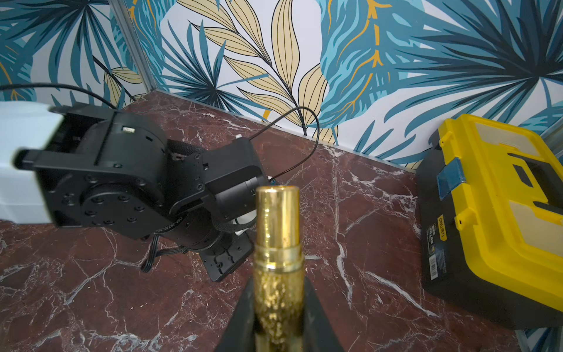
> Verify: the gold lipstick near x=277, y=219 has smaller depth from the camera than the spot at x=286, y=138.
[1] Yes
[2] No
[1]
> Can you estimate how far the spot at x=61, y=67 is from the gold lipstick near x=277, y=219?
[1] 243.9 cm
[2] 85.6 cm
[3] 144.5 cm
[2]
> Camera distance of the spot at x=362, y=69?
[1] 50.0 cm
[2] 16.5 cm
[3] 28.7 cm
[1]
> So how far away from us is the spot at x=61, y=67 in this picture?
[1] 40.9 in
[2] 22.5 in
[2]
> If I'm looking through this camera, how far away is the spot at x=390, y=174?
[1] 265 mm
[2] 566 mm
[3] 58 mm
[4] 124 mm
[2]
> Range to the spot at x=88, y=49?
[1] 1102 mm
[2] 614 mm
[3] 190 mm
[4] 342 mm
[2]
